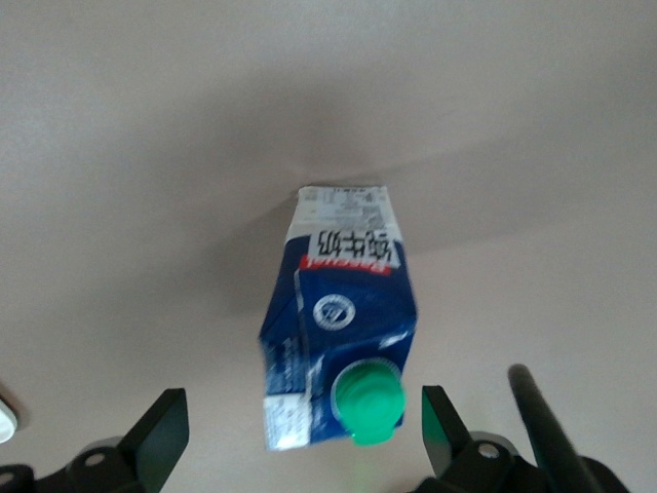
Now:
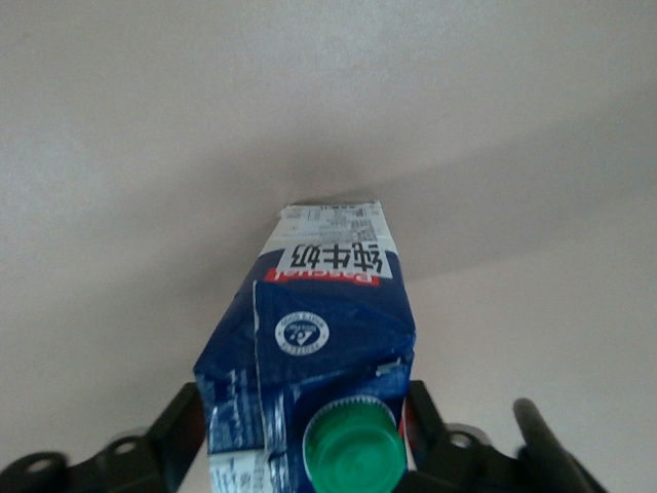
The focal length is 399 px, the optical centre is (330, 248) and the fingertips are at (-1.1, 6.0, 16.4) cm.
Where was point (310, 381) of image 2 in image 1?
[340, 348]
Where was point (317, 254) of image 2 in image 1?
[339, 242]
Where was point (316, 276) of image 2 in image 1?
[340, 266]
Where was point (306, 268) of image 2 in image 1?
[331, 257]
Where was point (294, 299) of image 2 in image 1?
[326, 284]
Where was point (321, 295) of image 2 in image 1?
[346, 281]
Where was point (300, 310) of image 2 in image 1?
[332, 293]
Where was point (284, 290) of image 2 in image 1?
[318, 277]
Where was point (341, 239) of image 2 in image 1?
[355, 226]
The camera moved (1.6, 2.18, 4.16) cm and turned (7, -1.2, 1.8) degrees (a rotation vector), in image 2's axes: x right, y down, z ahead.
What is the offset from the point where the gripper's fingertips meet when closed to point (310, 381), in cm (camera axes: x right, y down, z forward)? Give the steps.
Same point in image 1: (340, 348)
Lens distortion: small
Without the rotation = (340, 348) rotated by (-7, 1.2, -1.8) degrees = (353, 401)
Disparity in x = 353 - 310 = 43 px
Pixels from centre = 353 - 330 = 23 px
Depth = (focal length · move right - pixels from centre · move ahead) / disparity = (399 · 1.6 - 23 · 4.16) / 43 = (638.4 - 95.68) / 43 = 542.72 / 43 = 12.6 cm
Right of the camera = (x - centre x) · depth / focal length = (310 - 330) · 12.6 / 399 = -0.6 cm
Down from the camera = (y - centre y) · depth / focal length = (381 - 248) · 12.6 / 399 = 4.2 cm
From the fingertips = (right, down, depth) - fingertips = (-0.6, 4.2, 12.6) - (-1.1, 6.0, 16.4) = (0.5, -1.8, -3.8) cm
Between the fingers? no
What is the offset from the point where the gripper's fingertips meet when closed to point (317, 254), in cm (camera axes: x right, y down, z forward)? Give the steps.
Same point in image 1: (339, 242)
Lens distortion: small
Without the rotation = (339, 242) rotated by (-7, 1.2, -1.8) degrees = (348, 291)
Disparity in y = 291 - 254 = 37 px
Pixels from centre = 291 - 248 = 43 px
Depth = (focal length · move down - pixels from centre · move ahead) / disparity = (399 · 2.18 - 43 · 4.16) / 37 = (869.82 - 178.88) / 37 = 690.94 / 37 = 18.7 cm
Right of the camera = (x - centre x) · depth / focal length = (317 - 330) · 18.7 / 399 = -0.6 cm
Down from the camera = (y - centre y) · depth / focal length = (254 - 248) · 18.7 / 399 = 0.3 cm
From the fingertips = (right, down, depth) - fingertips = (-0.6, 0.3, 18.7) - (-1.1, 6.0, 16.4) = (0.5, -5.7, 2.3) cm
Between the fingers? no
